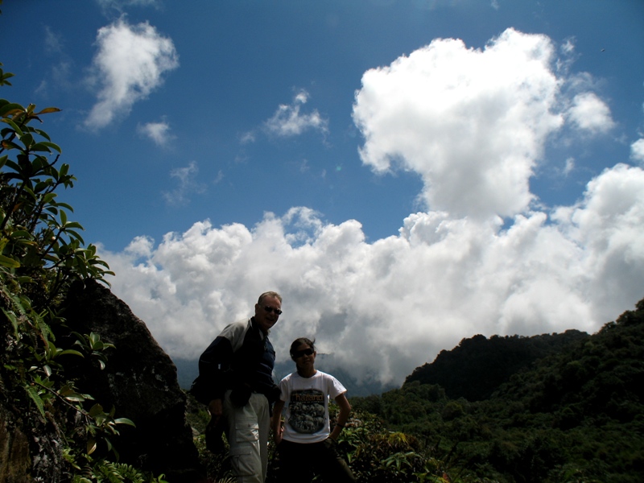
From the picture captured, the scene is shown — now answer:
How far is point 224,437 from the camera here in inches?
218

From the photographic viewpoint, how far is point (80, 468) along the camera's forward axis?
243 centimetres

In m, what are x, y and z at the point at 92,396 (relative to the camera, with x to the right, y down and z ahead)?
(-2.01, 1.36, 3.26)

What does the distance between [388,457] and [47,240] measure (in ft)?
14.6

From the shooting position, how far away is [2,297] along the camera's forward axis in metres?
1.83

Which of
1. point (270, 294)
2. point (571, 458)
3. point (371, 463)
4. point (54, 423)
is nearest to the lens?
point (54, 423)

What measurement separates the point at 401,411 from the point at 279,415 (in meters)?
65.0

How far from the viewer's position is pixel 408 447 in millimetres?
4895

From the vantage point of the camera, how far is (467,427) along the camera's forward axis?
63.9 metres

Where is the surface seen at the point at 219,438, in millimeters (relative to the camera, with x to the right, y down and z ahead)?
(-870, 1668, 3148)

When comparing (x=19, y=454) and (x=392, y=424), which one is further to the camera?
(x=392, y=424)

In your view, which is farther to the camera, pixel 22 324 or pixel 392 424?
pixel 392 424

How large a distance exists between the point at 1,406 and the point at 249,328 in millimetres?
1920

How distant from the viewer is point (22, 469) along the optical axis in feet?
5.74

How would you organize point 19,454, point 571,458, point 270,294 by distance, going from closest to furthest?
point 19,454 → point 270,294 → point 571,458

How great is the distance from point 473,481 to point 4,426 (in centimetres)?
563

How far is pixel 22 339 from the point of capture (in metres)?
2.16

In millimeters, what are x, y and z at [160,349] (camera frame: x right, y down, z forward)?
(-1634, 1096, 3760)

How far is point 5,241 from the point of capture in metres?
2.02

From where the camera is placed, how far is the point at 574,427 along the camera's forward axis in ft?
198

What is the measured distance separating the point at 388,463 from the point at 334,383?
1.58 meters

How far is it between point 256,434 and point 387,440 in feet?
8.49
